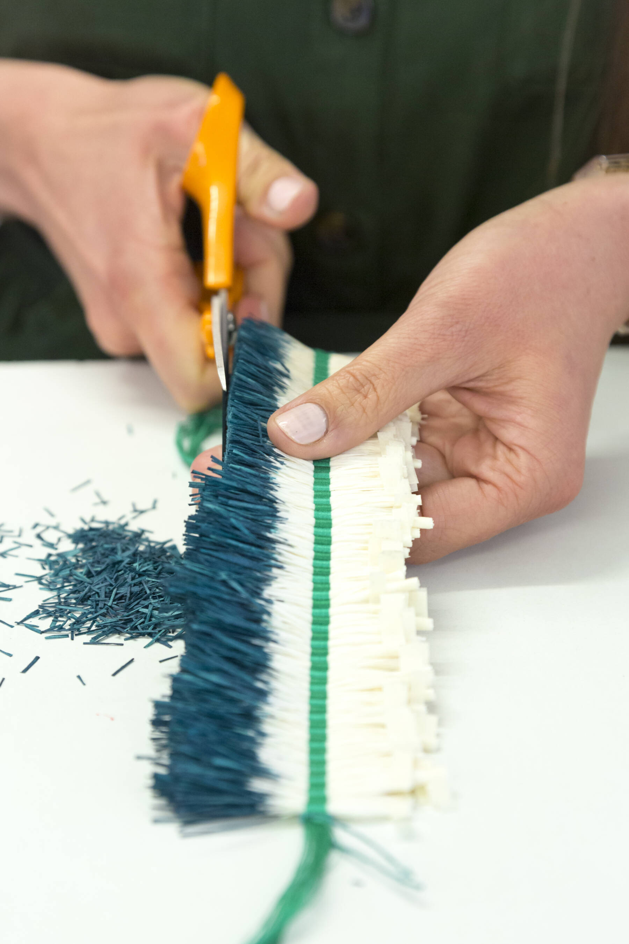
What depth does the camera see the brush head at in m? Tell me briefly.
It's about 0.329 m away.
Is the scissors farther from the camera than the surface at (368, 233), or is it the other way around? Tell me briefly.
The surface at (368, 233) is further.
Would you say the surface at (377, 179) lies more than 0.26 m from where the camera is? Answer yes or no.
yes
